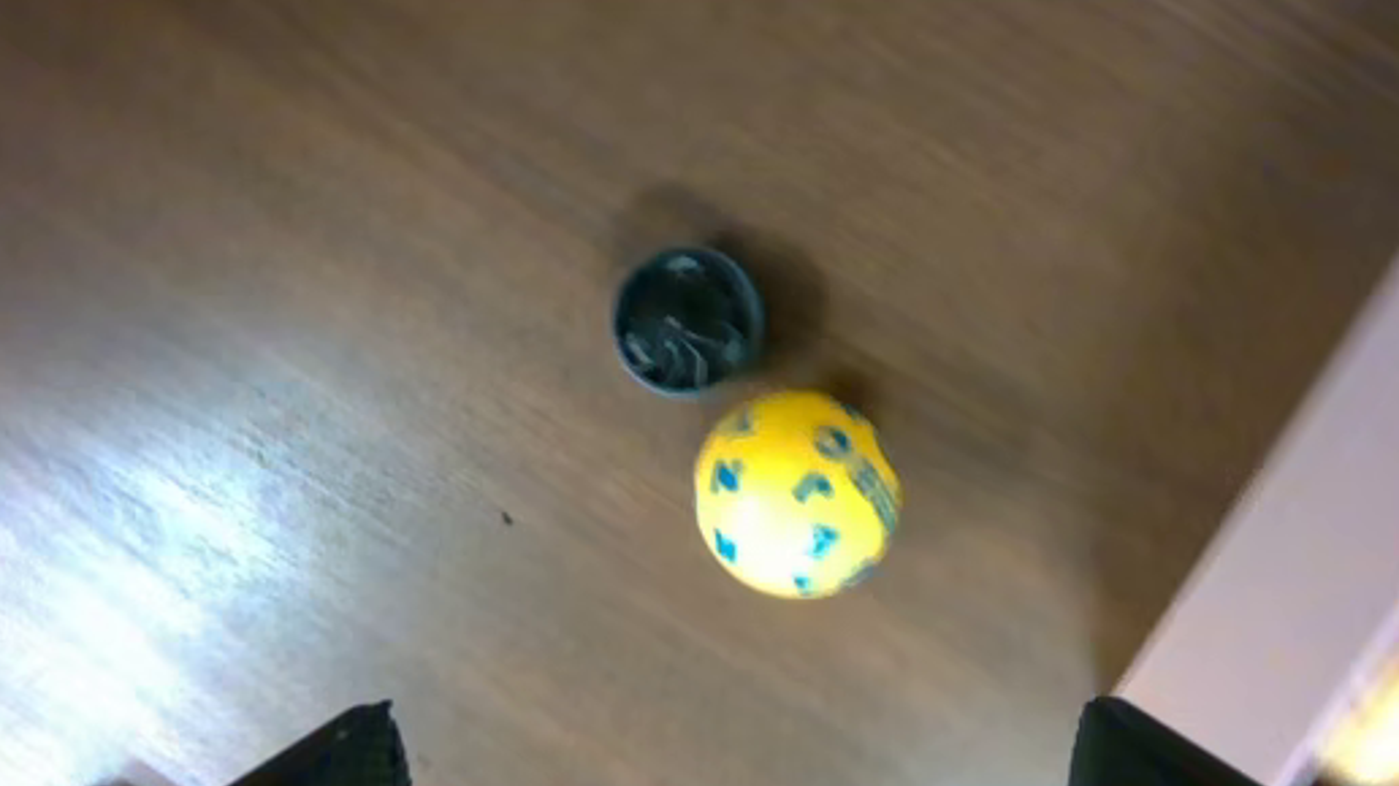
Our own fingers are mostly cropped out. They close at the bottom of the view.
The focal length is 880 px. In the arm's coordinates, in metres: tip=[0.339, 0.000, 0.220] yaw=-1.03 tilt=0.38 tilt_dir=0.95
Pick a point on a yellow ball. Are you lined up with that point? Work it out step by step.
Yellow ball: pixel (793, 475)
Where the gripper would land: (829, 490)
Offset right in the picture ~ -0.010 m
Offset up in the picture ~ 0.004 m
Picture right, in the arm's axes = (cos(yaw), sin(yaw)) = (cos(-1.03), sin(-1.03)) = (0.515, -0.857)
Picture up, in the arm's axes = (-sin(yaw), cos(yaw)) = (0.857, 0.515)
Move = offset right * picture right + offset up * picture up = -0.010 * (0.515, -0.857) + 0.004 * (0.857, 0.515) = (-0.002, 0.011) m
New position = tip + move = (0.339, 0.000) + (-0.002, 0.011) = (0.337, 0.011) m
Distance to move = sqrt((-0.002)**2 + 0.011**2) = 0.011 m
Lined up (within 0.02 m)? 0.011 < 0.02, so yes
